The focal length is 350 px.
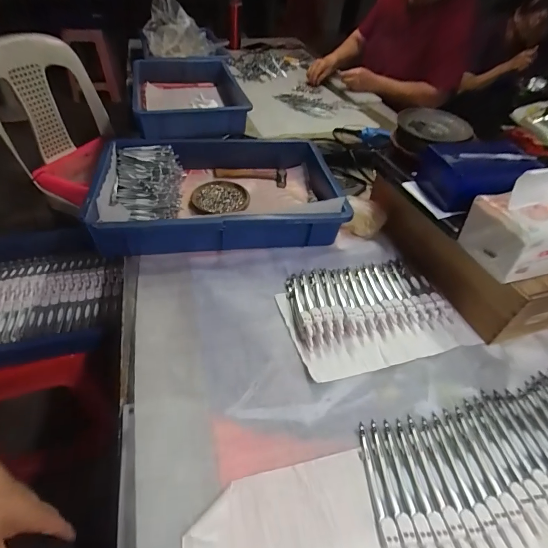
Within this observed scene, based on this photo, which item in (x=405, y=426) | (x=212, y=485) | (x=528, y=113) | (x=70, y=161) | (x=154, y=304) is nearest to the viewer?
(x=212, y=485)

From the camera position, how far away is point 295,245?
0.629 m

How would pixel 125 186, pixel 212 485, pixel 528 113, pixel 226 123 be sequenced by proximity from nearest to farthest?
1. pixel 212 485
2. pixel 125 186
3. pixel 226 123
4. pixel 528 113

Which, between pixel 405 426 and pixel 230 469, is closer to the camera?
pixel 230 469

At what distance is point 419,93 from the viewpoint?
3.830ft

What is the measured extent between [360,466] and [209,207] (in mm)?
471

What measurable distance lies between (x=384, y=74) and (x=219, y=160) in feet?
2.744

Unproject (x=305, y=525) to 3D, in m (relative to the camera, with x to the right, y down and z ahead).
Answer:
(0.028, 0.233, 0.338)

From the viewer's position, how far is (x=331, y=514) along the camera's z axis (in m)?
0.347

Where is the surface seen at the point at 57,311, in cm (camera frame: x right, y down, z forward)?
(-41.3, 6.9, 64.3)

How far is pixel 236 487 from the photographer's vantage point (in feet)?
1.149

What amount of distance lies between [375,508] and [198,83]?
127.0cm

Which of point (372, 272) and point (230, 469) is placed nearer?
point (230, 469)

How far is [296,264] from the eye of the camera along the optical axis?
58.3 cm

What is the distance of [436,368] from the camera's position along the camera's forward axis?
18.75 inches

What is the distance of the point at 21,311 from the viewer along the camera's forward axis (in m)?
0.634

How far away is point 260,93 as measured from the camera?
1215 mm

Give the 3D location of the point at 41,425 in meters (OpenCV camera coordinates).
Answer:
(-0.522, 0.338, 0.766)

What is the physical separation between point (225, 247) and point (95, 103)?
1091mm

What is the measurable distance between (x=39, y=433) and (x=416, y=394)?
2.604ft

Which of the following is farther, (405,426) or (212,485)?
(405,426)

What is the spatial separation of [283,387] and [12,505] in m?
0.308

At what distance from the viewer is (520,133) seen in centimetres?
135.1
